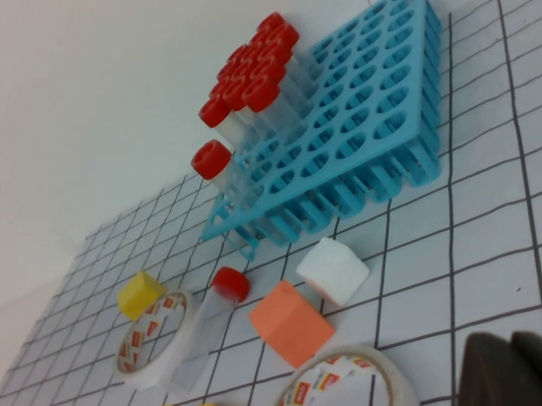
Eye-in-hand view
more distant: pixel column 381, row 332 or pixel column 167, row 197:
pixel column 167, row 197
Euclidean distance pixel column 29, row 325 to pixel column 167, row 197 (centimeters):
29.8
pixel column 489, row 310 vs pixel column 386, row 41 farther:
pixel column 386, row 41
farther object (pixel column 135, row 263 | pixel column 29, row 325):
pixel column 29, row 325
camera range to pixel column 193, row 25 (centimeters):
68.6
